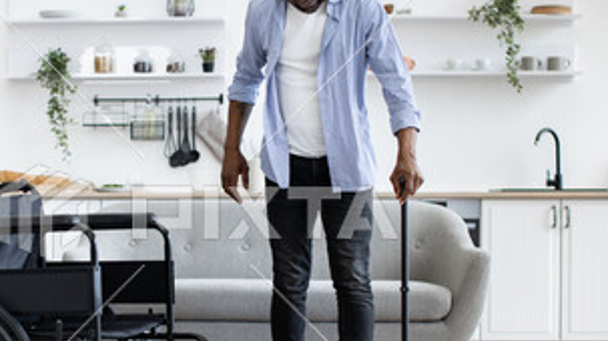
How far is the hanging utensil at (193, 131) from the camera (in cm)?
501.4
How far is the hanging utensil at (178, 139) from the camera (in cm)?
500.4
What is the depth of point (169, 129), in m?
5.023
